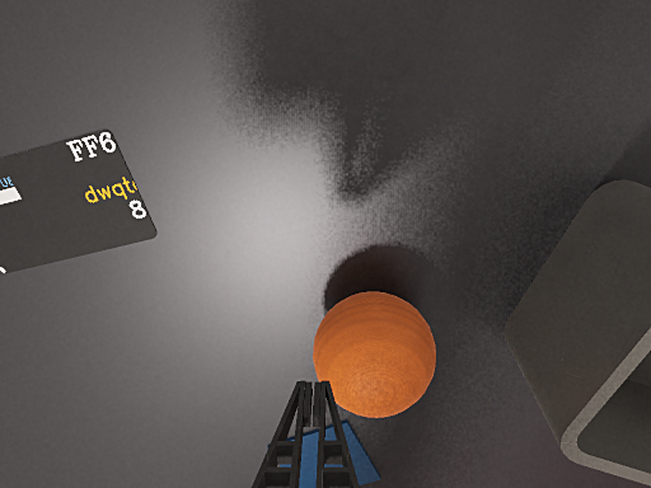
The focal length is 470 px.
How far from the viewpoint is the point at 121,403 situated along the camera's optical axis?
278 millimetres

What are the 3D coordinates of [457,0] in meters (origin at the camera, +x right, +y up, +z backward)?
(0.050, 0.093, -0.182)

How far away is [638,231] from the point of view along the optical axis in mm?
179

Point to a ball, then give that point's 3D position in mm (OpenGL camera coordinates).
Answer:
(374,353), at (20, -45, -193)

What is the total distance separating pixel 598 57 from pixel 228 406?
0.252m

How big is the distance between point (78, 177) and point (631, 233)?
234 millimetres

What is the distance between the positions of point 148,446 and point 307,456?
99 millimetres

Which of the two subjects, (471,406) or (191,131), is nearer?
(191,131)

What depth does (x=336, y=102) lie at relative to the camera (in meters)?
0.199

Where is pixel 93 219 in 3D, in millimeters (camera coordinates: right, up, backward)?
(-110, 12, -225)

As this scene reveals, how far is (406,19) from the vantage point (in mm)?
185

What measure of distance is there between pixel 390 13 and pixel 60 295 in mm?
210

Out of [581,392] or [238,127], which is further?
[238,127]

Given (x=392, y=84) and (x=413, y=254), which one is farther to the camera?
(x=413, y=254)

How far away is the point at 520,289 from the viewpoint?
237 millimetres

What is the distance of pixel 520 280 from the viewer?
0.769 ft

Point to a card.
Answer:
(68, 202)

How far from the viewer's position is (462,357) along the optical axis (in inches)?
10.09

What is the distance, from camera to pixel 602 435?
0.201 metres
